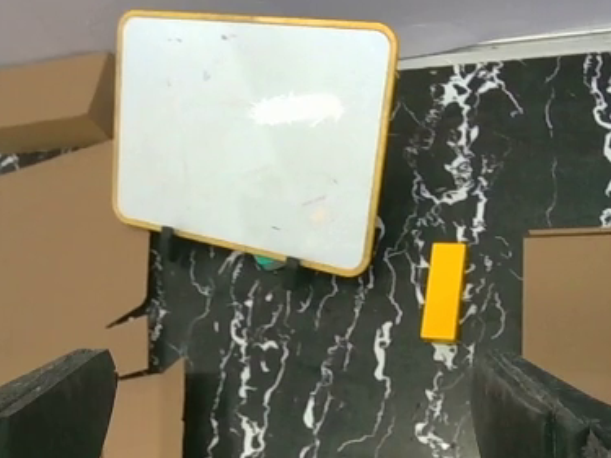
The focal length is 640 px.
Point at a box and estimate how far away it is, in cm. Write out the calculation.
Position in the image: (52, 105)
Edges: (41, 63), (49, 149)
Size in the image = √((49 - 41)² + (149 - 63)²) = 86 px
Actual size ≈ 10.7 cm
Depth = focal length · actual size / size in the image = 640 · 10.7 / 86 = 79.6 cm
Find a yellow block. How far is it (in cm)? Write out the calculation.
Position in the image: (440, 321)
Edges: (437, 342), (449, 243)
Size in the image = √((449 - 437)² + (342 - 243)²) = 100 px
Actual size ≈ 8.8 cm
Depth = focal length · actual size / size in the image = 640 · 8.8 / 100 = 56.3 cm
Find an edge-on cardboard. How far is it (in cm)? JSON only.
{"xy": [595, 281], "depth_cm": 45.7}
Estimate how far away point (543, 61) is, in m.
0.611
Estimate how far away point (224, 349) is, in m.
0.611
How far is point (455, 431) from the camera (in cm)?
51.1
